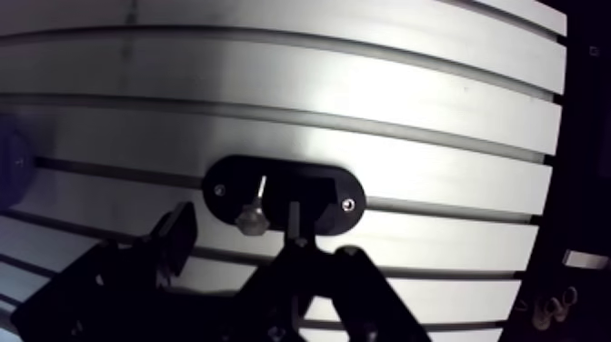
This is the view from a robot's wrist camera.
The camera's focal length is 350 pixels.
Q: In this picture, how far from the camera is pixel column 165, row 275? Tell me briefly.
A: About 125mm from the camera.
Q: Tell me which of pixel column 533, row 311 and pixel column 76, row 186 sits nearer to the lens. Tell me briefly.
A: Pixel column 76, row 186 is the nearer one.
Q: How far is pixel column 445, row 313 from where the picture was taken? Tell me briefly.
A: Approximately 251mm.
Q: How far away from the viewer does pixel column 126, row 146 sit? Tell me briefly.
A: 219mm from the camera.
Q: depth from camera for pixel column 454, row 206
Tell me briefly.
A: Its depth is about 240mm.
